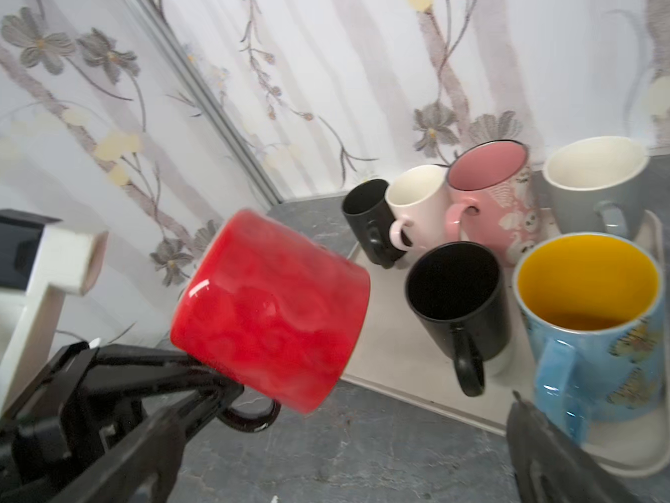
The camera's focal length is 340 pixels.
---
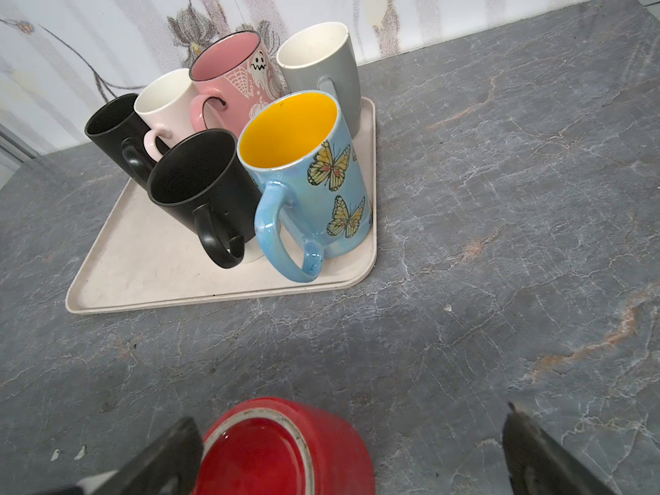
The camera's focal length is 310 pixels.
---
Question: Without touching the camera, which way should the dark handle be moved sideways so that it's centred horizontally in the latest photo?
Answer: right

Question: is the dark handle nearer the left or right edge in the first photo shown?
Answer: right

